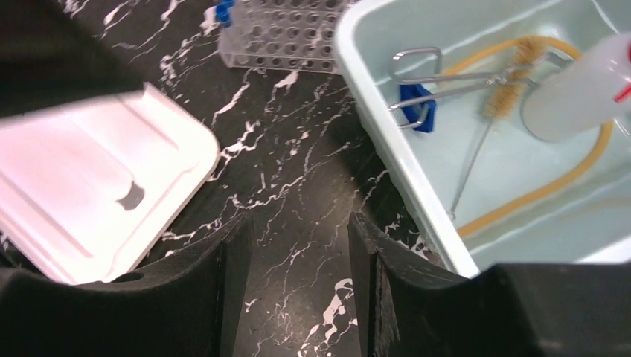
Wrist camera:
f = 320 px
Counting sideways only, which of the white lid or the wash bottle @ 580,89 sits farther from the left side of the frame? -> the wash bottle
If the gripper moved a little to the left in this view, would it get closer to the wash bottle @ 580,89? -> no
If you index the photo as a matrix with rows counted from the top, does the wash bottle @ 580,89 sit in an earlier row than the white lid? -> yes
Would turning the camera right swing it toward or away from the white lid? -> away from
